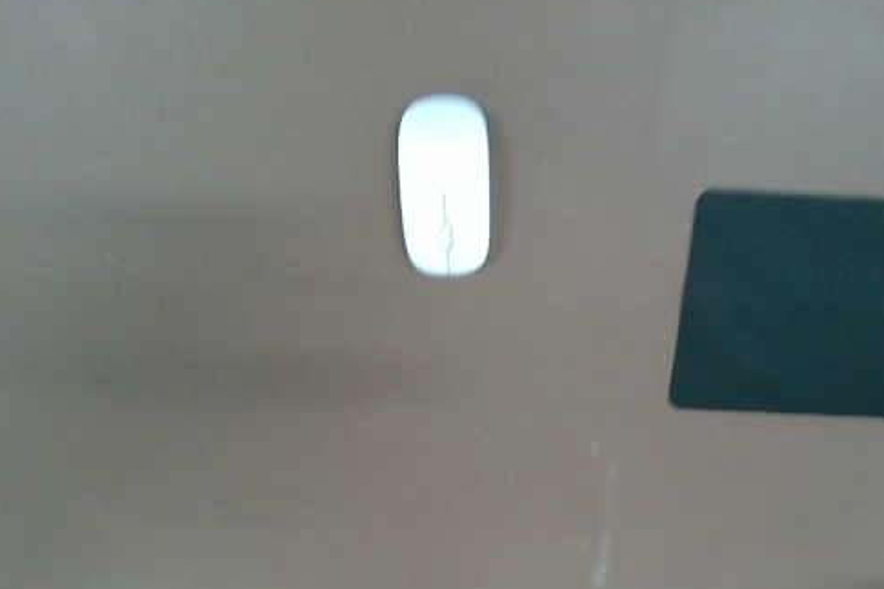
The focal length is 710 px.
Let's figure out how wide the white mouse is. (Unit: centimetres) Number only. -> 5.7
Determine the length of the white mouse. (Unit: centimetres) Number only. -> 11.4
